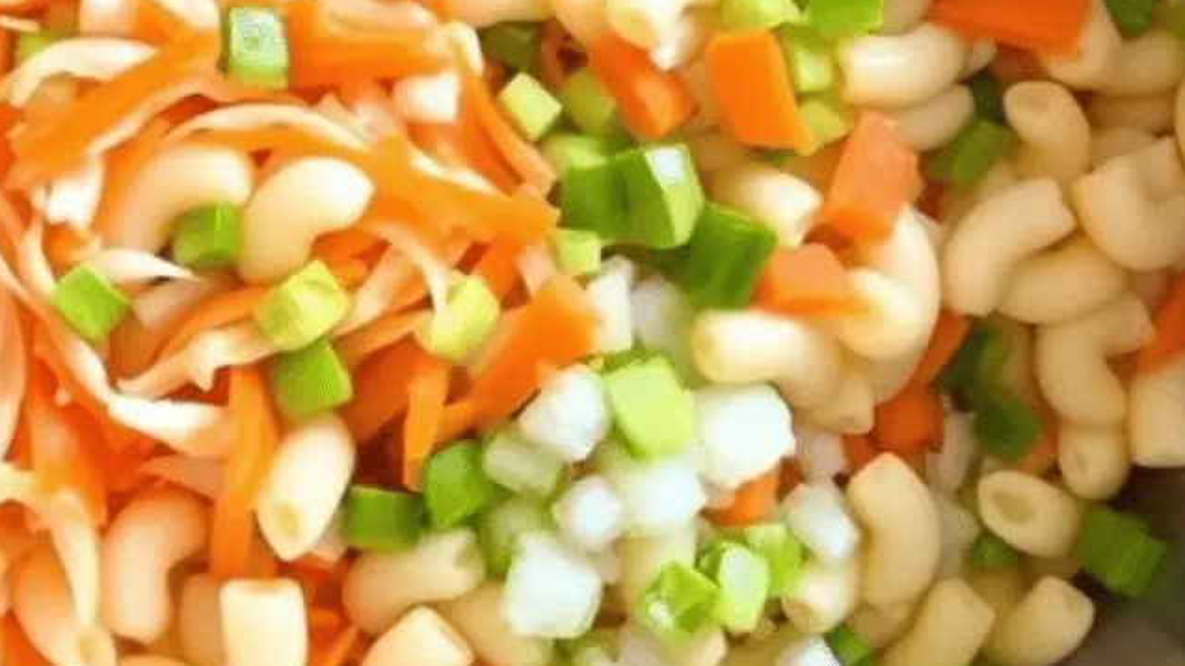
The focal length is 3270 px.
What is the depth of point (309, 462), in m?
0.51
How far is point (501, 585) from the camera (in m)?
0.52
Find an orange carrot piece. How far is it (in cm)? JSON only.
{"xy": [242, 471], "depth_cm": 50.4}
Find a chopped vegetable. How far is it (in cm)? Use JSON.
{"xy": [1016, 10], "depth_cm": 54.6}
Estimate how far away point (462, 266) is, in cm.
52.0
